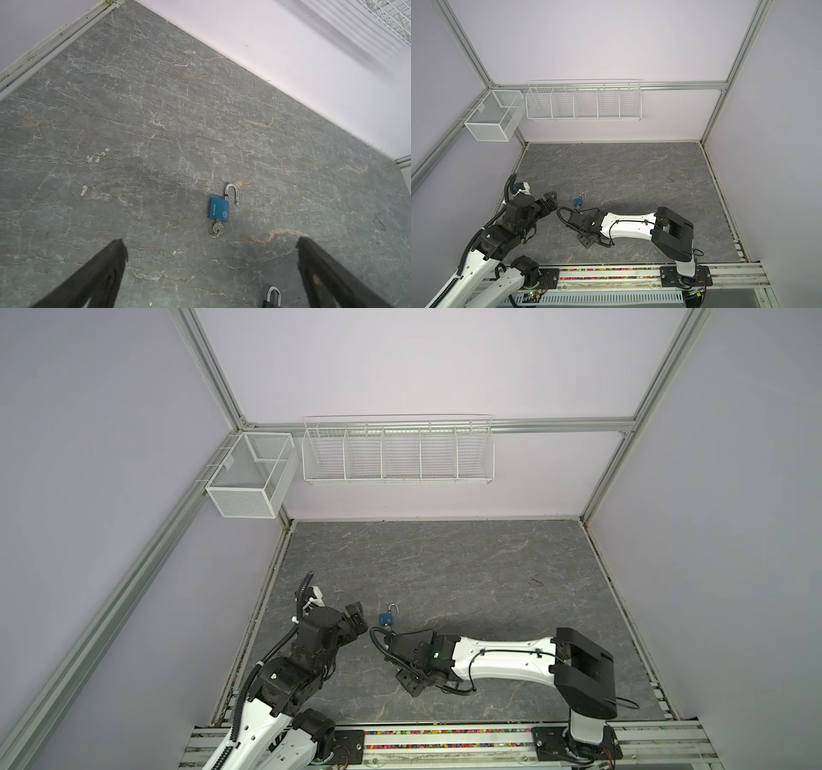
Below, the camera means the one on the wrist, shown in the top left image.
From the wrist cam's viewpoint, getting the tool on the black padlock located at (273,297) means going down.
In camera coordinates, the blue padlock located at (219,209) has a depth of 311 millimeters.
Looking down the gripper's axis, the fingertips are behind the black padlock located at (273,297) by 99 millimeters.
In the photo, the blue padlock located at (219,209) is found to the right of the gripper.
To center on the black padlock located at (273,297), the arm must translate right.
